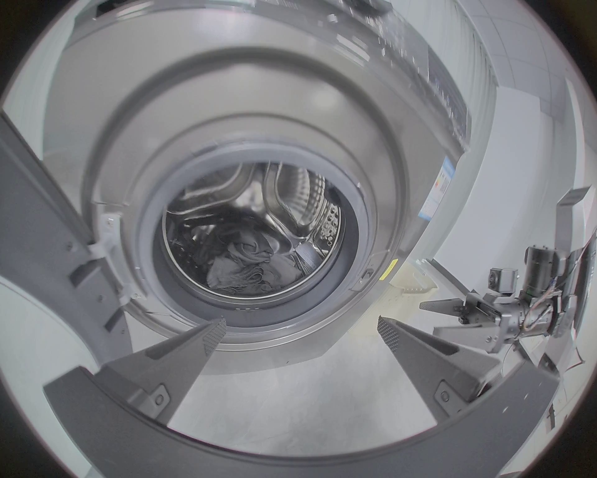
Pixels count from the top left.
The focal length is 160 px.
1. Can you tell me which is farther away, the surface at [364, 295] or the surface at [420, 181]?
The surface at [364, 295].
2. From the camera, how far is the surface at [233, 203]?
16.4 inches.
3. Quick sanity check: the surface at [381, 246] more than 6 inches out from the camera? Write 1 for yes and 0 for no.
1
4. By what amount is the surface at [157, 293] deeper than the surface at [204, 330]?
3.7 inches.
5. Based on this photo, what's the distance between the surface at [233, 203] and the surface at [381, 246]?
14.6 inches.
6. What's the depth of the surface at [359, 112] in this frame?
4.9 inches.
